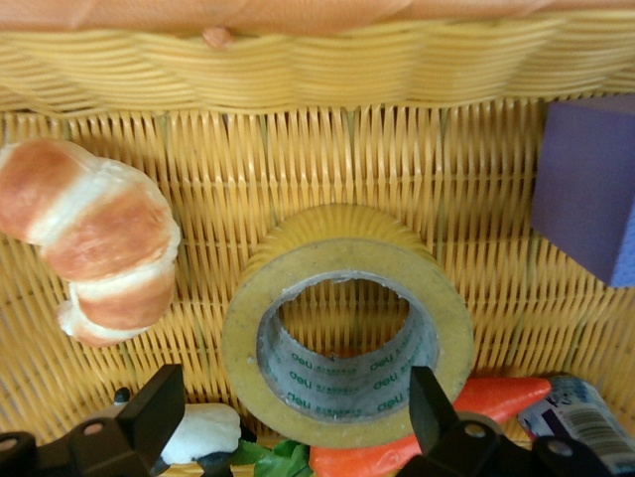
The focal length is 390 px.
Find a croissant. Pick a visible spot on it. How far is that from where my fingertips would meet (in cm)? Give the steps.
Where the fingertips would meet: at (296, 388), depth ≈ 16.4 cm
Croissant: at (102, 226), depth ≈ 14.9 cm
Forward = object depth - fingertip depth = 14.9 - 16.4 = -1.5 cm
Right of the fingertips ≈ -7.5 cm
Down from the fingertips ≈ -6.9 cm
Total distance = √(forward² + right² + down²) = √((-1.5)² + (-7.5)² + (-6.9)²) = 10.3 cm
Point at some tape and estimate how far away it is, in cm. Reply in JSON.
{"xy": [318, 399], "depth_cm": 19.7}
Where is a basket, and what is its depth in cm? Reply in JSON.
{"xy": [411, 119], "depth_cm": 17.7}
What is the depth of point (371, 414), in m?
0.19
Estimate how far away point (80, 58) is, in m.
0.13
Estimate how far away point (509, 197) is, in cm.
19.1
